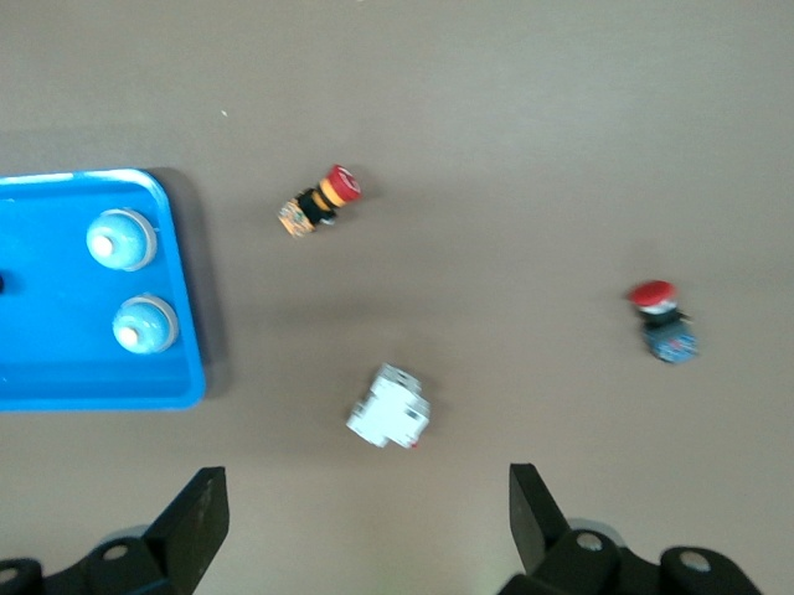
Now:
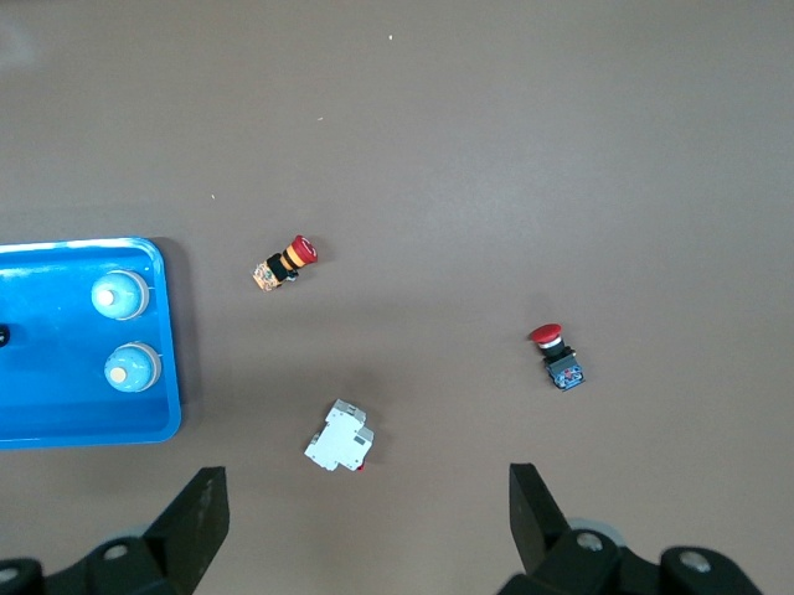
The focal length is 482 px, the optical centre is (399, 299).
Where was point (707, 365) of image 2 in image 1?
out of view
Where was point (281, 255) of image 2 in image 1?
[313, 192]
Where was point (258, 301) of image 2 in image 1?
[288, 248]
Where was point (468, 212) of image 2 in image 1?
[560, 132]
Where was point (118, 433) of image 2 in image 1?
[135, 398]
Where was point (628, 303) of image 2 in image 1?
[764, 254]
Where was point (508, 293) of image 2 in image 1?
[604, 240]
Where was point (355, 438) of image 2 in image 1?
[407, 411]
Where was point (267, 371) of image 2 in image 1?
[301, 330]
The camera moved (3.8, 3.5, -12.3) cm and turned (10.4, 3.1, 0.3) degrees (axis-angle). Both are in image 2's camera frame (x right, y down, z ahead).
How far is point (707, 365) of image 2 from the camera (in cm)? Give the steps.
Match in image 1: out of view, so can't triangulate
Estimated depth ≈ 59.9 cm
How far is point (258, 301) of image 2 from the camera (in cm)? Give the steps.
Match in image 1: (288, 248)
Lens distortion: small
Without the rotation = (288, 248) rotated by (-10.4, -3.1, -0.3) degrees = (260, 336)
Parallax in y = 336 - 301 = 35 px
Pixels from centre = 336 - 299 = 37 px
Depth = (focal length · move down - pixels from centre · move ahead) / parallax = (482 · 3.5 - 37 · (-12.3)) / 35 = (1687 - (-455.1)) / 35 = 2142.1 / 35 = 61.2 cm
